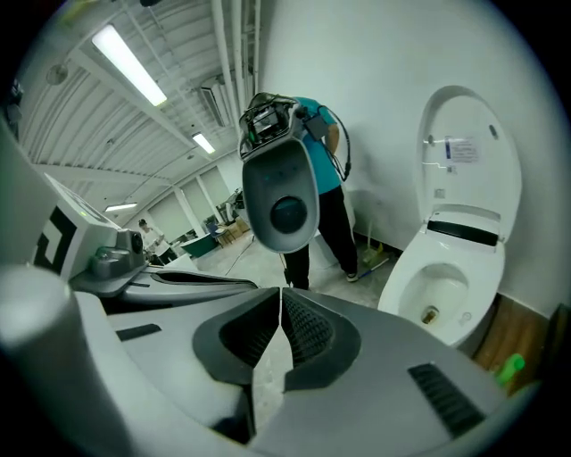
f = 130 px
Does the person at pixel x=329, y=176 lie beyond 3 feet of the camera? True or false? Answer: False.
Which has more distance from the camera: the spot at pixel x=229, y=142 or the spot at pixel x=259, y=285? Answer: The spot at pixel x=229, y=142.
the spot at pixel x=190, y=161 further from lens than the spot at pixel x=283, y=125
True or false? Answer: True.
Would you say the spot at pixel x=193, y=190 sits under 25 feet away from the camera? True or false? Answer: True.
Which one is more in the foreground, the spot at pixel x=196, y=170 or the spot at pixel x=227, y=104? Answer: The spot at pixel x=227, y=104.
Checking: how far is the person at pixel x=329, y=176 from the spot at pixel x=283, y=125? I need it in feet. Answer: 1.1 feet.
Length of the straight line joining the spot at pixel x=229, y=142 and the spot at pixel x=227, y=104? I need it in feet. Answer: 6.2 feet.
